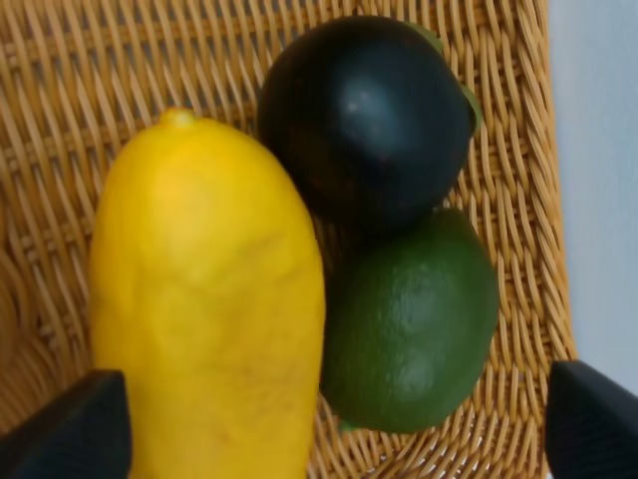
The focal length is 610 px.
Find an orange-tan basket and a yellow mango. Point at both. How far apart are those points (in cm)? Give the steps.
Orange-tan basket: at (80, 80), depth ≈ 16.4 cm
Yellow mango: at (204, 299), depth ≈ 13.1 cm
Difference in the image plane ≈ 6.8 cm
Depth difference = 16.4 − 13.1 = 3.3 cm
Distance = √(difference in the image plane² + depth difference²) = √(6.8² + 3.3²) = 7.6 cm
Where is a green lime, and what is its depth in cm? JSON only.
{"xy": [411, 319], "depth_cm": 17.6}
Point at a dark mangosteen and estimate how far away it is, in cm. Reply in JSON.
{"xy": [364, 110], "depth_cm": 14.6}
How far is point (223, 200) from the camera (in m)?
0.132
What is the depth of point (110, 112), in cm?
16.8
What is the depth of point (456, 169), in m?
0.166
